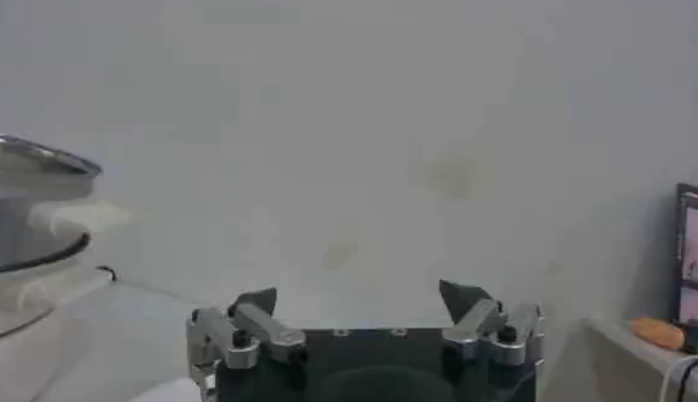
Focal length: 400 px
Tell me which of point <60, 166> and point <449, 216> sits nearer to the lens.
Point <60, 166>.
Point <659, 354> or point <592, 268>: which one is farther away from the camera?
Point <592, 268>.
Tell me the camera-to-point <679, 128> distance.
63.7 centimetres.
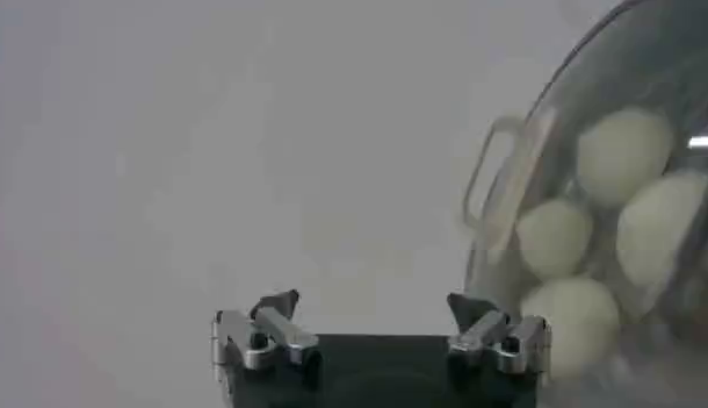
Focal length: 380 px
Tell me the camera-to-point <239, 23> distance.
61.0 centimetres.
